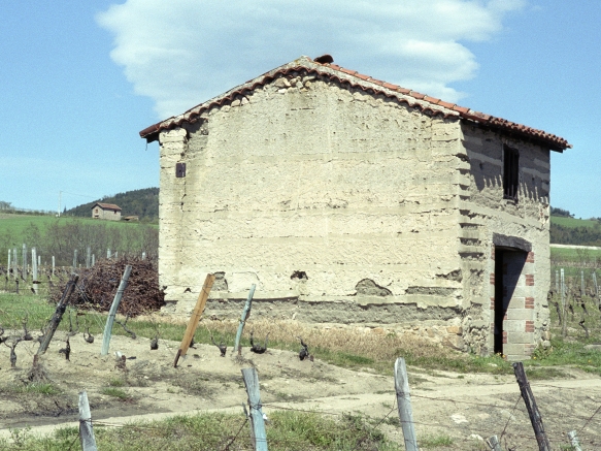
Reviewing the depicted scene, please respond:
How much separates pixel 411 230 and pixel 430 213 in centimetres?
52

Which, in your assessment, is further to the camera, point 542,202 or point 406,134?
point 542,202

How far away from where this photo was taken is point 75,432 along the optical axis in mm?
8579

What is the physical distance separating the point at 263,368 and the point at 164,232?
622 cm

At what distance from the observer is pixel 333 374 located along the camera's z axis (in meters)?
13.6

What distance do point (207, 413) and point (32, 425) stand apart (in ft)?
6.50

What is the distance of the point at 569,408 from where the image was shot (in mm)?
12398

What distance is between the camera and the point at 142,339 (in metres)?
15.2

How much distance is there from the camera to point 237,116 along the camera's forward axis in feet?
60.1

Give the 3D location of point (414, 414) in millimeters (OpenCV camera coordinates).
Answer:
(1509, 2486, 10987)

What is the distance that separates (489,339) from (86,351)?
835 cm

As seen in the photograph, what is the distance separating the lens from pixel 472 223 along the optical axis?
54.0ft

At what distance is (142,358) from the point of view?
13.3 meters

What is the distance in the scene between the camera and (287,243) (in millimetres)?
17589

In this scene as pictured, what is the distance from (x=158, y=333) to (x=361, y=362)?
3944 millimetres

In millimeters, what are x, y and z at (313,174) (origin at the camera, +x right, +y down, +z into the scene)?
(282, -1058, 17479)

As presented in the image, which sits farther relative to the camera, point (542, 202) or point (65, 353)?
point (542, 202)

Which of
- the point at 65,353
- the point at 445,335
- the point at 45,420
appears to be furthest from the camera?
the point at 445,335

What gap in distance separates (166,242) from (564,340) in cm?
1056

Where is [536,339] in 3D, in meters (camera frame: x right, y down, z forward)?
(5.39, 2.59, 18.98)

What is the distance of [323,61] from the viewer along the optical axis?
1811cm

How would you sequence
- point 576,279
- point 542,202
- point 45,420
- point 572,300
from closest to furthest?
point 45,420, point 542,202, point 572,300, point 576,279
